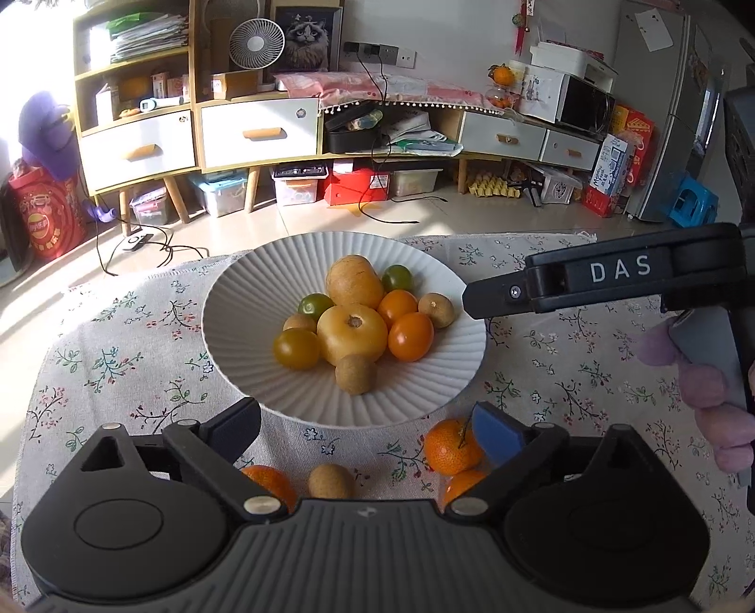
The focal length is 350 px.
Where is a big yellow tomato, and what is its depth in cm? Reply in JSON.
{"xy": [351, 334], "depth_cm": 23.2}
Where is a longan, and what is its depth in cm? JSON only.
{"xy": [330, 480], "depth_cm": 17.1}
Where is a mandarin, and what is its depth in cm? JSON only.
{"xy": [450, 446], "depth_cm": 19.0}
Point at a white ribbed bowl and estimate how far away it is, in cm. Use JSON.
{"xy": [235, 330], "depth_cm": 23.5}
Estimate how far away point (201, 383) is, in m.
0.231
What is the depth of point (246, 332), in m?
0.241
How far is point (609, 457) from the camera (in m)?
0.064
